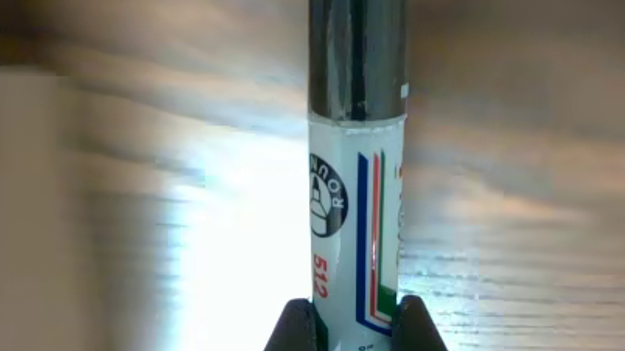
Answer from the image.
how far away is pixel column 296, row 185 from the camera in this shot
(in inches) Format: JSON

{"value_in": 5.6}

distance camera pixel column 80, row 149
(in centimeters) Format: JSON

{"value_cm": 14.8}

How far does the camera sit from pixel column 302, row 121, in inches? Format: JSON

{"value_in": 5.4}

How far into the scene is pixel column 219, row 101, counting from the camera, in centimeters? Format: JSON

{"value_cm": 13.8}

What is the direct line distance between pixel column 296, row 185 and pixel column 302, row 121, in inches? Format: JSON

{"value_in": 0.7}

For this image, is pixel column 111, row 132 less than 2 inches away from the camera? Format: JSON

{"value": false}

